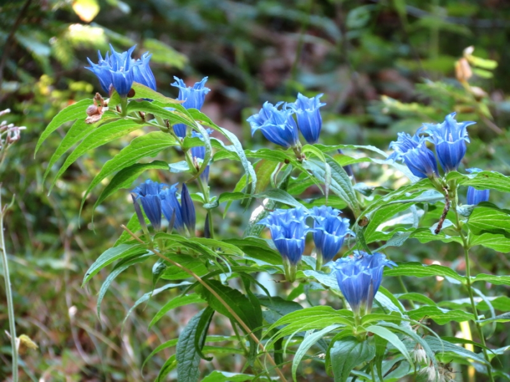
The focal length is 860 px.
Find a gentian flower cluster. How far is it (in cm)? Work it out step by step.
Pixel: (298, 231)
Edge pixels: (271, 236), (351, 231)
Size in pixels = √((351 − 271)² + (236 − 231)²) = 80 px
Real size ≈ 5.8 cm
Depth = focal length × real size ÷ size in pixels = 860 × 5.8 ÷ 80 = 62.4 cm
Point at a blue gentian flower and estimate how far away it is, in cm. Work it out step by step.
Pixel: (122, 70)
Edge pixels: (85, 67), (153, 74)
Size in pixels = √((153 − 85)² + (74 − 67)²) = 68 px
Real size ≈ 4.8 cm
Depth = focal length × real size ÷ size in pixels = 860 × 4.8 ÷ 68 = 60.7 cm
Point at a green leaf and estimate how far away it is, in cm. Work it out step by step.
Pixel: (132, 155)
Edge pixels: (81, 200), (168, 134)
Size in pixels = √((168 − 81)² + (200 − 134)²) = 109 px
Real size ≈ 7.8 cm
Depth = focal length × real size ÷ size in pixels = 860 × 7.8 ÷ 109 = 61.5 cm
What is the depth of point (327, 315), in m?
0.572
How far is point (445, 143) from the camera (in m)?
0.612
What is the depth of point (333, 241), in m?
0.637
